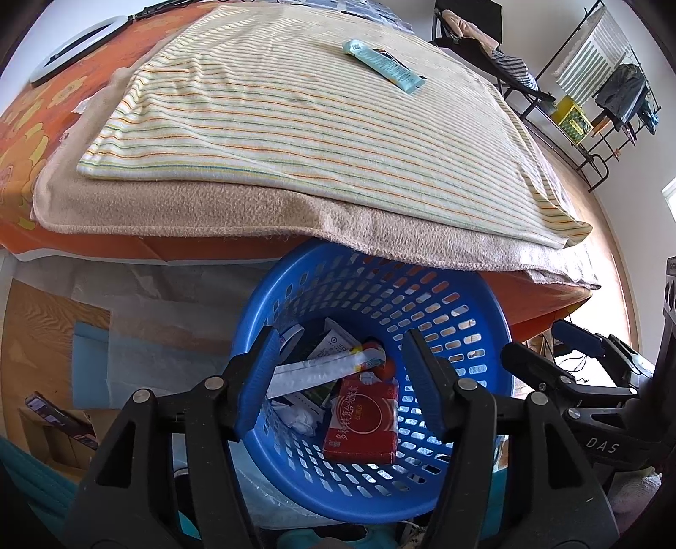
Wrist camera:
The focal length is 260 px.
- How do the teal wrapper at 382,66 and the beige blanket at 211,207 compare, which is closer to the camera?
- The beige blanket
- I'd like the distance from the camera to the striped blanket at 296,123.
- 158 mm
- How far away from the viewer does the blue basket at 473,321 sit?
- 247 mm
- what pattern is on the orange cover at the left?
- floral print
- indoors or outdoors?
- indoors, in a room
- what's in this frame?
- A black gripper with blue pads is over a blue plastic basket holding a few packets, next to a cloth-covered surface with a light blue packet on it.
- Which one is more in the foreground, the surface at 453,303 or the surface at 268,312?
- The surface at 268,312
